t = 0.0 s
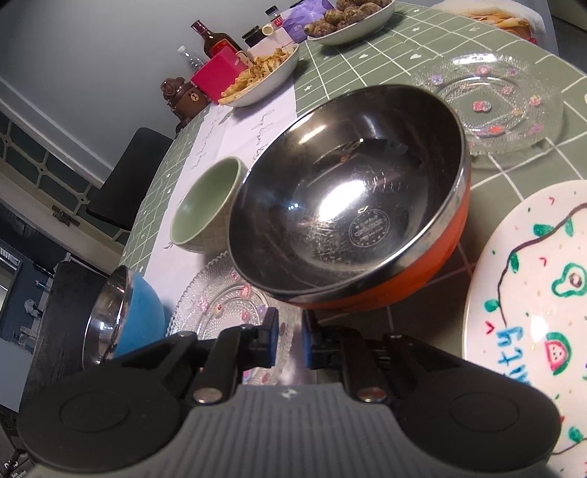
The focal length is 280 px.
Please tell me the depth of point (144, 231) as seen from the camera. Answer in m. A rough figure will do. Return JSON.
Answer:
{"estimate_m": 0.51}
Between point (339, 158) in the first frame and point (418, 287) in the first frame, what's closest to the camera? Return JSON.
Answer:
{"estimate": "point (418, 287) in the first frame"}
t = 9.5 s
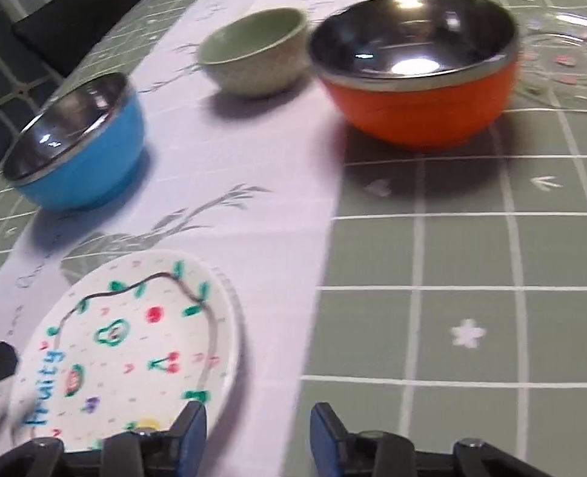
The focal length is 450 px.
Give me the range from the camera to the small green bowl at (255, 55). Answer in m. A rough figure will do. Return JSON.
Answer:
{"estimate_m": 0.32}
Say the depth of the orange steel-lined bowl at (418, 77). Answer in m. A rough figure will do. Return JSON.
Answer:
{"estimate_m": 0.20}
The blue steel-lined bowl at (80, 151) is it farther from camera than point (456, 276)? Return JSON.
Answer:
{"estimate": true}
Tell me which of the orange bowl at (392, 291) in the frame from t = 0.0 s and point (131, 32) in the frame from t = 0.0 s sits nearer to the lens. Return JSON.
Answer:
{"estimate": "orange bowl at (392, 291) in the frame from t = 0.0 s"}
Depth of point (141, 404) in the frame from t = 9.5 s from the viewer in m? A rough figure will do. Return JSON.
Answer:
{"estimate_m": 0.20}
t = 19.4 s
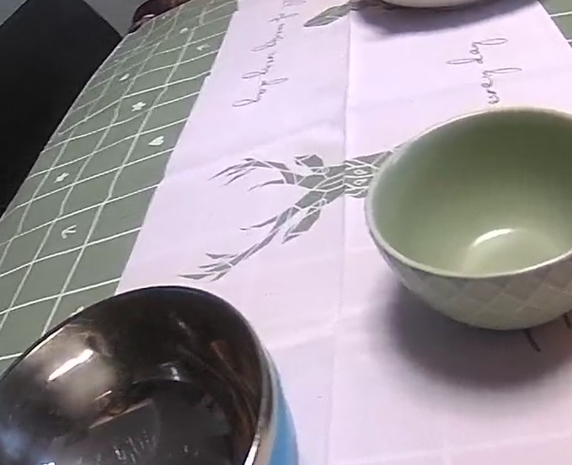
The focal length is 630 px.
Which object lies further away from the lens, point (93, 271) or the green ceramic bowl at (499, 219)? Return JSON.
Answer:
{"estimate": "point (93, 271)"}
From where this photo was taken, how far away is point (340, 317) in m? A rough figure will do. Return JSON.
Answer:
{"estimate_m": 0.27}
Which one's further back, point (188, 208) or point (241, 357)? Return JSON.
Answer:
{"estimate": "point (188, 208)"}
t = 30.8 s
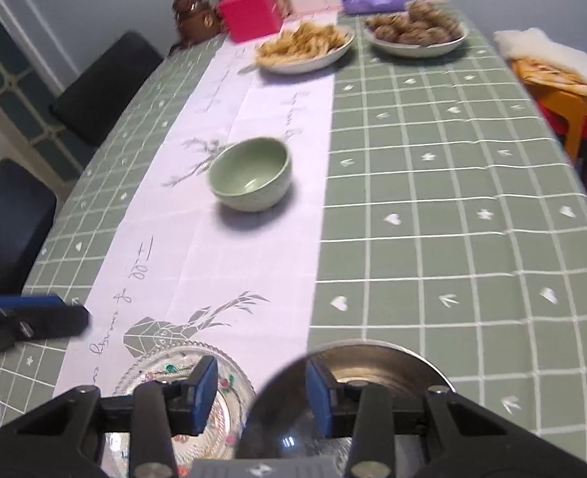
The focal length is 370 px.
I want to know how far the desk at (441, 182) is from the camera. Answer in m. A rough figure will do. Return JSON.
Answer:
{"estimate_m": 0.39}
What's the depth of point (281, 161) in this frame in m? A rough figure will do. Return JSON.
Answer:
{"estimate_m": 0.42}
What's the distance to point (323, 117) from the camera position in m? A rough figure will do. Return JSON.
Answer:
{"estimate_m": 0.52}
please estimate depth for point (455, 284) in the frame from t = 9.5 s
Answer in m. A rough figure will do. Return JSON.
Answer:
{"estimate_m": 0.21}
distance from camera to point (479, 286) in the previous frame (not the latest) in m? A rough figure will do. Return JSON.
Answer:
{"estimate_m": 0.19}
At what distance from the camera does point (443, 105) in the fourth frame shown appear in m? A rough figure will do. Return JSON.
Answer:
{"estimate_m": 0.47}
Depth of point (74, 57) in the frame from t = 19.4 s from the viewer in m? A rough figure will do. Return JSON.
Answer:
{"estimate_m": 0.79}
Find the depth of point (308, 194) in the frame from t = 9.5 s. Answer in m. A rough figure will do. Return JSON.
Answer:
{"estimate_m": 0.28}
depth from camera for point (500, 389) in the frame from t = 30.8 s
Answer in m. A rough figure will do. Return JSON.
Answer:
{"estimate_m": 0.24}
